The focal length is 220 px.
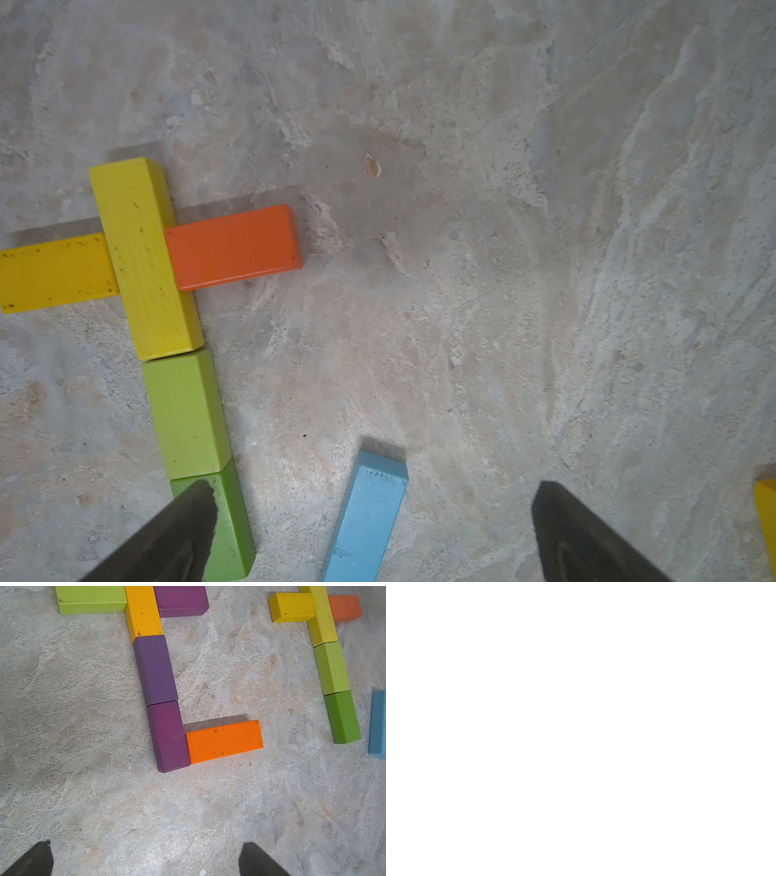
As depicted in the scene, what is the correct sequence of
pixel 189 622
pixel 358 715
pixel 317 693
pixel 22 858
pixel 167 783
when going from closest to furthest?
pixel 22 858 → pixel 167 783 → pixel 189 622 → pixel 317 693 → pixel 358 715

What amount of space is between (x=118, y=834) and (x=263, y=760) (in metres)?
0.170

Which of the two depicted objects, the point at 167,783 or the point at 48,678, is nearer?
the point at 48,678

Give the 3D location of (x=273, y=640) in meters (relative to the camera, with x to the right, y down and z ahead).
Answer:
(0.093, -0.102, 0.289)

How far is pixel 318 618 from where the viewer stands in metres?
0.309

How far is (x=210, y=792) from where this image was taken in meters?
0.230

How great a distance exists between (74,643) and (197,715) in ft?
0.432

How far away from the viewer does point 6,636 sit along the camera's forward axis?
15.0 cm

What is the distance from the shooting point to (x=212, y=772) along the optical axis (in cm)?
23.3

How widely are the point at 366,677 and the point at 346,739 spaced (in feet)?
0.370

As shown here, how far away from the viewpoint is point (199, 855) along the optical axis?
0.219 m

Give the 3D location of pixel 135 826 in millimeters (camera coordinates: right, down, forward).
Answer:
(-51, 79, 191)

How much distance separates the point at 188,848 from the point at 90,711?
15.0 cm

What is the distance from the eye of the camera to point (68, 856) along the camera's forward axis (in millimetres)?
163

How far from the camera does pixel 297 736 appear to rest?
294 mm

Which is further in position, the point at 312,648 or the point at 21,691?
the point at 312,648

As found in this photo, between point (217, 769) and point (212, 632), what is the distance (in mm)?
137

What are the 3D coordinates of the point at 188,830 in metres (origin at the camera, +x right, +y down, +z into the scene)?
(-0.007, 0.088, 0.215)

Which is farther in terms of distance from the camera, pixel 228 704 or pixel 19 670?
pixel 228 704

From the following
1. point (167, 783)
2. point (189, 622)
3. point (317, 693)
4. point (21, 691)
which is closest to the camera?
point (21, 691)

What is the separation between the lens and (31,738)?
0.155m

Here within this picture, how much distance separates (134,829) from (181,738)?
8.5 centimetres

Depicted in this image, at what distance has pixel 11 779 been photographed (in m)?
0.146
